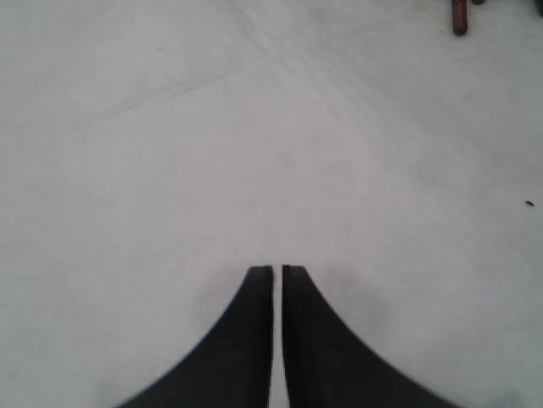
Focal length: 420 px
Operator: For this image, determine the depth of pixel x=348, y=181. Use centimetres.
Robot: 22.0
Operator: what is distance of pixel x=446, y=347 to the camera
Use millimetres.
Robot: 166
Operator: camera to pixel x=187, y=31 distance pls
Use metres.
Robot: 0.322
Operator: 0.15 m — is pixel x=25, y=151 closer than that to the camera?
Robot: No
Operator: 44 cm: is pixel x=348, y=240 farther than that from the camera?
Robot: No
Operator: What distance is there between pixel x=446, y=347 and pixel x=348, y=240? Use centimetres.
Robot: 6.0
